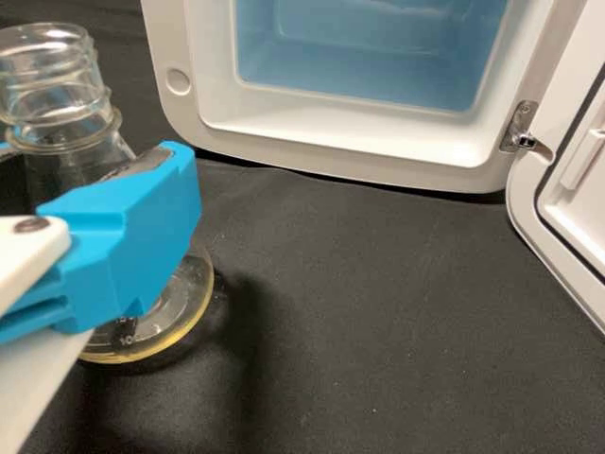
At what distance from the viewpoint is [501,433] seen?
18.1 cm

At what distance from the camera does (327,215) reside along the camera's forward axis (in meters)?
0.284

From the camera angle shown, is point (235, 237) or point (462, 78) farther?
point (462, 78)

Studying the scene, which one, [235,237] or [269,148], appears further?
[269,148]

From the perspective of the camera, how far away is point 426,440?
0.178m

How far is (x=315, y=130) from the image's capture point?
0.315 meters

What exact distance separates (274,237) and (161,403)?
117 mm

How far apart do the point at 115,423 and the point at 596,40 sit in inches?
11.36

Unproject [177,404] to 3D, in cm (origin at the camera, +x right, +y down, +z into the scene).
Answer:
(-5.4, 7.9, 18.5)

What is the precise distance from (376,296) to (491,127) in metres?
0.150

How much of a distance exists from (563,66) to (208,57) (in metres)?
0.230

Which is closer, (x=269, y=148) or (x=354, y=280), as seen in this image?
(x=354, y=280)

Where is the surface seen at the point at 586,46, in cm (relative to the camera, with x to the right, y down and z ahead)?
(14.7, -9.2, 21.1)

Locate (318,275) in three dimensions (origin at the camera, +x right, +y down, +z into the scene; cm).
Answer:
(1.1, 2.8, 24.3)

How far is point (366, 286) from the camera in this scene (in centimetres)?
23.9

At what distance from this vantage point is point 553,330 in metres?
0.221

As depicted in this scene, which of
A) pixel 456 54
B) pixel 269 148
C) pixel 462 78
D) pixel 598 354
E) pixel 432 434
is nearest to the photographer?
pixel 432 434

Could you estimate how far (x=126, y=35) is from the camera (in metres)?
0.521

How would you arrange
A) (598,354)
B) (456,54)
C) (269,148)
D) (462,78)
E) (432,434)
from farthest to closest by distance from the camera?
(456,54)
(462,78)
(269,148)
(598,354)
(432,434)

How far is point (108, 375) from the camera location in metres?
0.194

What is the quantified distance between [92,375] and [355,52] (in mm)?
385

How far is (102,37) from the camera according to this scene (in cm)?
51.2
